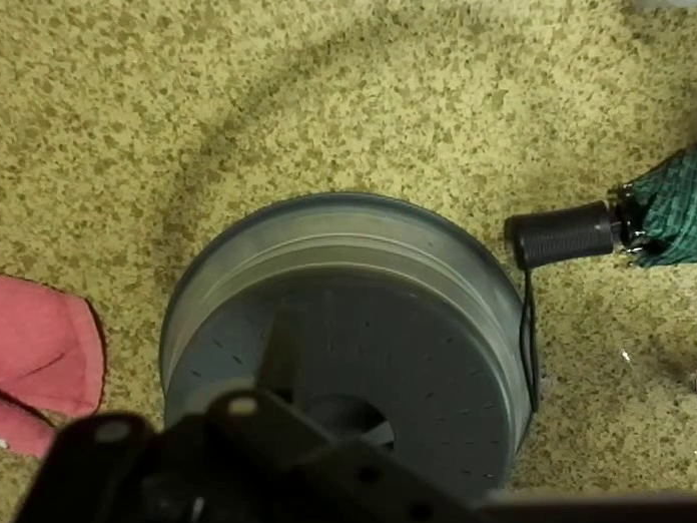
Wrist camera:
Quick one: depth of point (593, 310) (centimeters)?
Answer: 48.7 cm
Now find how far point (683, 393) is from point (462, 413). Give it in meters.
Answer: 0.182 m
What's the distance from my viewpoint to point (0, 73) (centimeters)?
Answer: 46.8 cm
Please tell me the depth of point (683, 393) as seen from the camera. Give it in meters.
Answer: 0.501 m
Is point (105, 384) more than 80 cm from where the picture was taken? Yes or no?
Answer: no
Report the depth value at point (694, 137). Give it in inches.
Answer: 17.6 in
